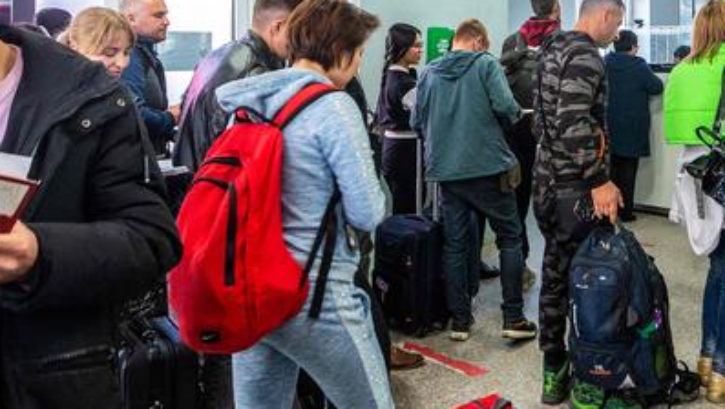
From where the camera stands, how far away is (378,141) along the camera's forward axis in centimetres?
531

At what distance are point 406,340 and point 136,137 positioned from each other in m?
2.90

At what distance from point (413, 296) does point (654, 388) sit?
4.42 ft

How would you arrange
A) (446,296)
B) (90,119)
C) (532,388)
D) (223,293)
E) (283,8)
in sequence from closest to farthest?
(90,119) < (223,293) < (283,8) < (532,388) < (446,296)

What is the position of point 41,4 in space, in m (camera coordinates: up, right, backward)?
(1.08, -1.74, -4.61)

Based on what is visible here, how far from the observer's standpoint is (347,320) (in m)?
1.79

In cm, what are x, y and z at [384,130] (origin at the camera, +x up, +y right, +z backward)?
(45, 13, -513)

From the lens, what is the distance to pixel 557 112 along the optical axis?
296cm

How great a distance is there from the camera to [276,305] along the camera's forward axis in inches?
67.1

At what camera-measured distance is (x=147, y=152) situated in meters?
1.18

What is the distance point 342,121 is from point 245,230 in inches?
12.1

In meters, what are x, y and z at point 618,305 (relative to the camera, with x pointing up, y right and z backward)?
(-0.33, 0.83, -2.71)

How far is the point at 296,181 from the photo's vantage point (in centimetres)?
178

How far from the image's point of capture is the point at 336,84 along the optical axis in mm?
1977

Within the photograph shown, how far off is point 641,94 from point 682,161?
317 centimetres

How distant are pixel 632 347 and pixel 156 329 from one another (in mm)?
1536

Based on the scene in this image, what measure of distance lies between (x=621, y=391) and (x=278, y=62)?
1656mm

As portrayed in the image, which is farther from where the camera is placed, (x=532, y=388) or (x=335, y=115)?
(x=532, y=388)

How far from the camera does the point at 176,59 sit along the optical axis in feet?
17.0

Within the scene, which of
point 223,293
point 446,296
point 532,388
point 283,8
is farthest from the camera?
point 446,296

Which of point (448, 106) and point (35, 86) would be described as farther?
point (448, 106)

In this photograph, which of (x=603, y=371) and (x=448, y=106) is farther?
(x=448, y=106)

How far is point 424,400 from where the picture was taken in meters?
3.18
